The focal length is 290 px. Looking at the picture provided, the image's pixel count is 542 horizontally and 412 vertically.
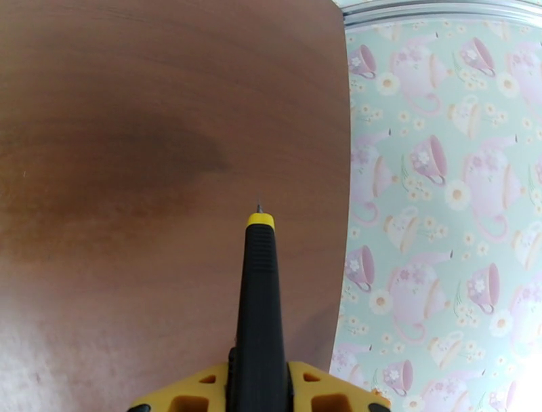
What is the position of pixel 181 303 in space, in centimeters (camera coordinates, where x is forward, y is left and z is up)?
(17.7, 5.2, -5.0)

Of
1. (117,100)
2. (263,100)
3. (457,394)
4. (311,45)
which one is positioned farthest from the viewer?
(457,394)

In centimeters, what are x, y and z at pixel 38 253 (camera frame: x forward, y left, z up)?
(10.7, 11.0, -1.3)

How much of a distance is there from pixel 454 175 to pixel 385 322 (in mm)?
233

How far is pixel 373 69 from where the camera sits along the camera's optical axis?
14.31 inches

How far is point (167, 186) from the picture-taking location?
162 millimetres

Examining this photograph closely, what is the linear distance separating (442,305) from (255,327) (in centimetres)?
36.0

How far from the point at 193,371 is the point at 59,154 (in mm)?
169

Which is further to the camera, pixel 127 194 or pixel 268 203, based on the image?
pixel 268 203

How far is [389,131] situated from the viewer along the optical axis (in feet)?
1.193

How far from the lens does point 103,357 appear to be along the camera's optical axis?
0.135m

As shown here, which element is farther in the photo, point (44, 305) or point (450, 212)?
point (450, 212)

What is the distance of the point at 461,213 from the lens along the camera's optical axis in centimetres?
30.3

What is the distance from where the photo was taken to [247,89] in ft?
0.653

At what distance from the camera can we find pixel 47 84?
9.6 cm

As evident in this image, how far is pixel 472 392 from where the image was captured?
269 millimetres

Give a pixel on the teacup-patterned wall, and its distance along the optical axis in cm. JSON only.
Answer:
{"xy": [440, 202], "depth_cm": 32.3}

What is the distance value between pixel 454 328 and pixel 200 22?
0.449 meters
